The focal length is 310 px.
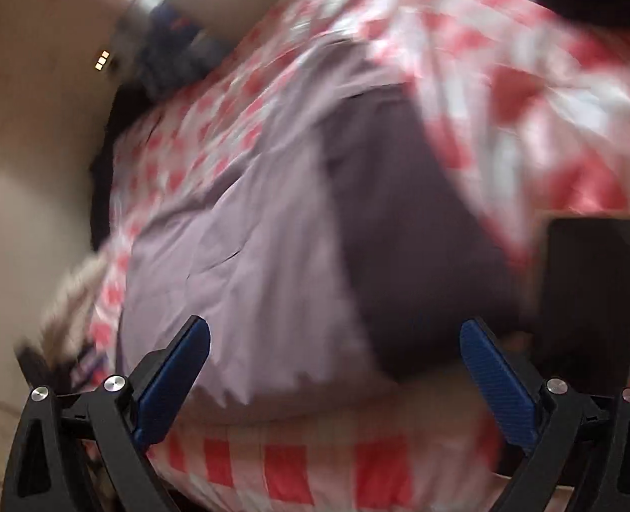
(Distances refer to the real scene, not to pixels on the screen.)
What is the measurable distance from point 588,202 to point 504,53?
0.17m

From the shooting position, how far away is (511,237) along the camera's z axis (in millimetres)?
158

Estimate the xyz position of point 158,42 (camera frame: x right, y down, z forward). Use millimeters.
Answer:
(-563, -725, 787)

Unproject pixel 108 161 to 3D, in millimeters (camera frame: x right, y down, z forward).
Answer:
(-741, -316, 885)

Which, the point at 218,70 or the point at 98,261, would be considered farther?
the point at 218,70

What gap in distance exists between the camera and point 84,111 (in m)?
1.06

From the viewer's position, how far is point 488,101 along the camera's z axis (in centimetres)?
19.9

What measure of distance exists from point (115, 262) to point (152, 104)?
0.66 metres

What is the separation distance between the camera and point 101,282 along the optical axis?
0.68 meters

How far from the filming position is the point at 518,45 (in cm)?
19.3

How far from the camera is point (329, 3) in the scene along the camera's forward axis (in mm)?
541

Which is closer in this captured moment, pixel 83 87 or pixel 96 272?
pixel 96 272

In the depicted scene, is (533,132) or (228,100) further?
(228,100)

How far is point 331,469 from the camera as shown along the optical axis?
0.18 metres

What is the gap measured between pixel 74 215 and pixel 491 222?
133.1 cm

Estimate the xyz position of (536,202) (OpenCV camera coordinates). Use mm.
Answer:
(138, -30, 154)

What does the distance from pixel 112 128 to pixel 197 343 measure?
1.28 meters

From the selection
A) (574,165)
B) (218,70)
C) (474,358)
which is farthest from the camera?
(218,70)

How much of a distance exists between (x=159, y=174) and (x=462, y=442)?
99.4cm

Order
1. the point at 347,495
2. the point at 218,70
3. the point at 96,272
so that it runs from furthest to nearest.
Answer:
the point at 218,70
the point at 96,272
the point at 347,495

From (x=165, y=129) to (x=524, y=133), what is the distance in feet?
3.36

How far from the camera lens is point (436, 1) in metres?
0.30

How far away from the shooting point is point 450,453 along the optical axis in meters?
0.14
